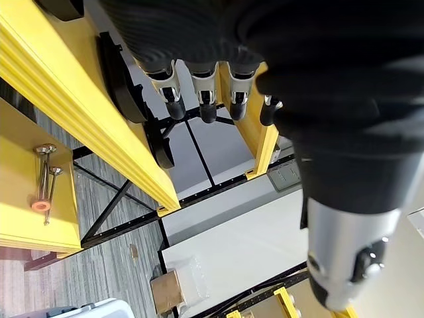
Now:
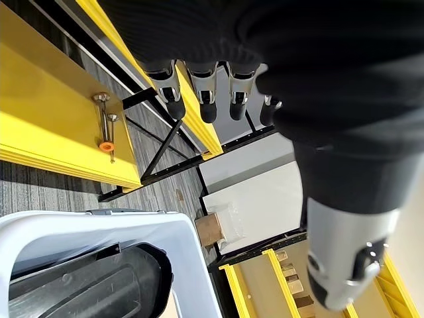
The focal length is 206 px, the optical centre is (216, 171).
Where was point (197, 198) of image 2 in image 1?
[155, 252]
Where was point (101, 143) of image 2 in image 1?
[34, 202]
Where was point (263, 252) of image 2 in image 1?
[227, 315]
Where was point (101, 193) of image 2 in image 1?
[29, 259]
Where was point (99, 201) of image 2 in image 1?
[26, 269]
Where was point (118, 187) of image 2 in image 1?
[51, 252]
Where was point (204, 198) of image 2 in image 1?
[163, 252]
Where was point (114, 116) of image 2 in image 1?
[57, 170]
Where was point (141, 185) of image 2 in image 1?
[81, 248]
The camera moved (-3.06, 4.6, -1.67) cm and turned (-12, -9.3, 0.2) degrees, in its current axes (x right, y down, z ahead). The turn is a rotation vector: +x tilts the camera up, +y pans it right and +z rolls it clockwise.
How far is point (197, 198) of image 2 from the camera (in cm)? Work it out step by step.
In image 1: (155, 252)
Lens distortion: small
Without the rotation = (155, 252) rotated by (12, 9.3, -0.2) degrees = (193, 204)
Parallax in y = 204 - 198 = 6 px, too small to triangulate
Depth by eye ~ 185.3 cm
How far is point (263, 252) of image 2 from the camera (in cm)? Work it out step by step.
In image 1: (227, 315)
Lens distortion: small
Without the rotation = (227, 315) rotated by (12, 9.3, -0.2) degrees = (258, 260)
Parallax in y = 260 - 252 = 8 px, too small to triangulate
Depth by eye ~ 137.7 cm
